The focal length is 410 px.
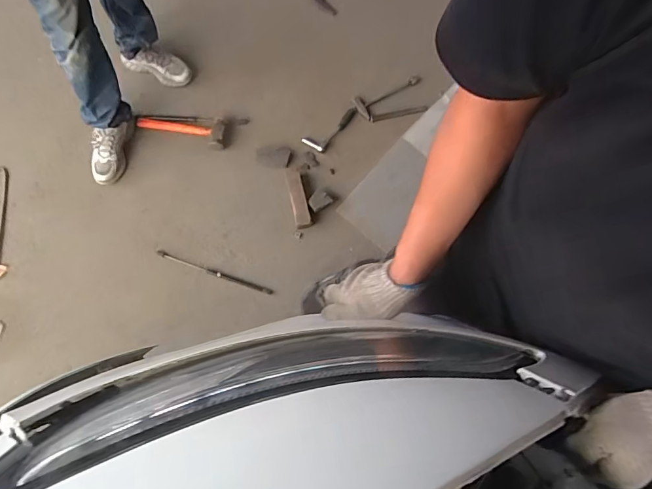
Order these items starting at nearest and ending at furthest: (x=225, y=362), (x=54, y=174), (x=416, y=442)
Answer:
1. (x=416, y=442)
2. (x=225, y=362)
3. (x=54, y=174)

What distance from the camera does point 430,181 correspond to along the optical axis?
0.461m

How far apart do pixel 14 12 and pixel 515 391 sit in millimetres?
2078

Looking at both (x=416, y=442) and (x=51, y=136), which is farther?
(x=51, y=136)

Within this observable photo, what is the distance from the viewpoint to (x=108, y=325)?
1.182 meters

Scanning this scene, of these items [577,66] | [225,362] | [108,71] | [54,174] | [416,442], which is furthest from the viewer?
[54,174]

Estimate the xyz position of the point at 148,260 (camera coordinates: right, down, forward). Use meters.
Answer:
(-0.581, 0.052, 1.271)

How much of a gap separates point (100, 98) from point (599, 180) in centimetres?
130.7

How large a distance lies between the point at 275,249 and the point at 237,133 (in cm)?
44.5

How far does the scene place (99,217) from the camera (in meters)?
1.284

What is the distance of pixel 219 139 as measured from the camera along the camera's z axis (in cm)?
139.9

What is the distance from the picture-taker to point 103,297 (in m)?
1.210

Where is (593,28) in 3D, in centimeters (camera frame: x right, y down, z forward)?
(13.3, -10.9, 23.2)

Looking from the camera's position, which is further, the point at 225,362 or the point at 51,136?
the point at 51,136

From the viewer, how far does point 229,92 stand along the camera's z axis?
142.9cm

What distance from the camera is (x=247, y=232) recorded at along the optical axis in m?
1.352

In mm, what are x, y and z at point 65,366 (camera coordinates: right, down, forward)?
(-786, 366, 1131)

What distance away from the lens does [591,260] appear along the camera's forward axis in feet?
1.152

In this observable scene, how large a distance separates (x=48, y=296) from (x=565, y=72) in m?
1.412

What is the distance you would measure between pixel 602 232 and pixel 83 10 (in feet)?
4.004

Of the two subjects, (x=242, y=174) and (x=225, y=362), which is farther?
(x=242, y=174)

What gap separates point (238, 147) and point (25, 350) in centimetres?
94.9

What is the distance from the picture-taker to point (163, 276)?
1.263m
